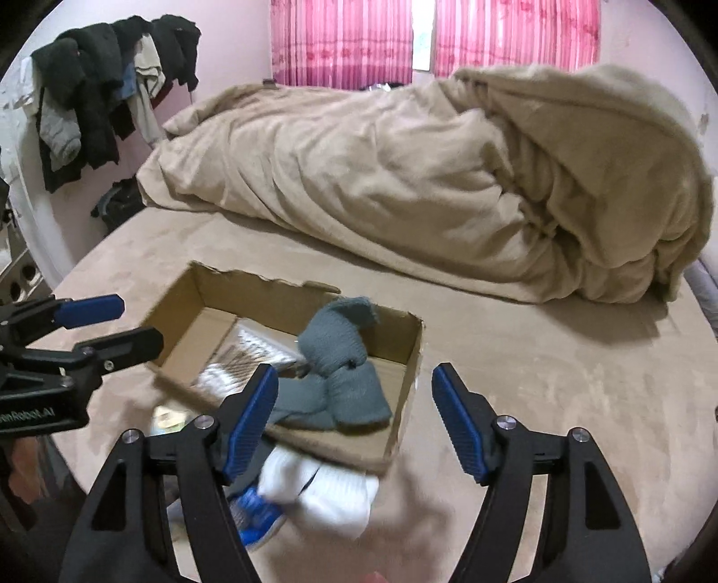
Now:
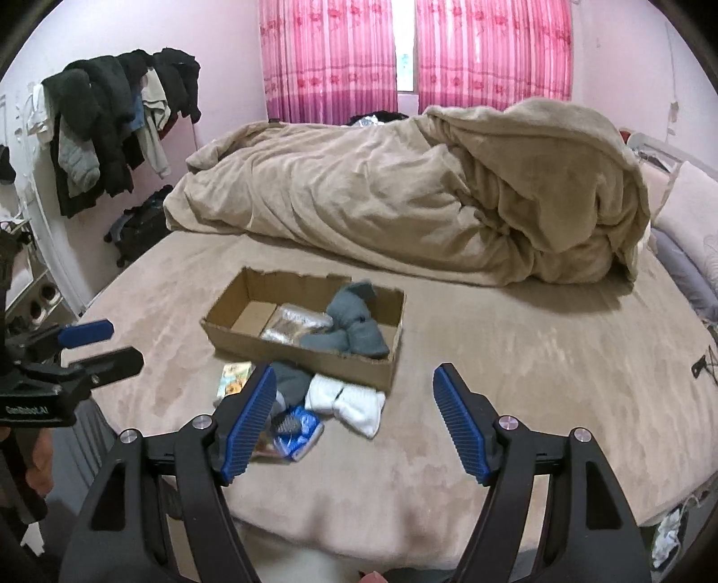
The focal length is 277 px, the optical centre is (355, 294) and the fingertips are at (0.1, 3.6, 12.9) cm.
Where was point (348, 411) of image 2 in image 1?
[319, 510]
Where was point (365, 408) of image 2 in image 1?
[346, 507]
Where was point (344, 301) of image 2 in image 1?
[325, 330]
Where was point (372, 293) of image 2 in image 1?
[371, 318]
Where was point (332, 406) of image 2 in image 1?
[296, 500]
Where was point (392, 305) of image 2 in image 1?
[402, 335]
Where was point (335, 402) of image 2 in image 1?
[301, 495]
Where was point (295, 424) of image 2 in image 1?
[243, 517]
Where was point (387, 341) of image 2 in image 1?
[390, 397]
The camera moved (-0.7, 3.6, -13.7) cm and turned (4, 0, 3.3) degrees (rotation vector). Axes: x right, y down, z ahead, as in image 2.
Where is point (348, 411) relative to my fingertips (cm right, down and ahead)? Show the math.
Same point in image 1: (319, 510)
Lens distortion: too large to triangulate
Estimated depth ≈ 27.1 cm
Right of the camera ≈ -0.7 cm
Down from the camera ≈ 12.3 cm
From the fingertips = (right, down, depth) - fingertips = (-0.7, 12.3, 27.1) - (0.1, 3.6, 12.9) = (-0.8, 8.7, 14.2) cm
Between the fingers? no
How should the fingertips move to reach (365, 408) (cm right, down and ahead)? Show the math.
Same point in image 1: (346, 507)
Lens distortion: too large to triangulate
Estimated depth ≈ 27.2 cm
Right of the camera ≈ 1.0 cm
Down from the camera ≈ 12.0 cm
From the fingertips = (right, down, depth) - fingertips = (1.0, 12.0, 27.2) - (0.1, 3.6, 12.9) = (0.9, 8.4, 14.3) cm
Between the fingers? no
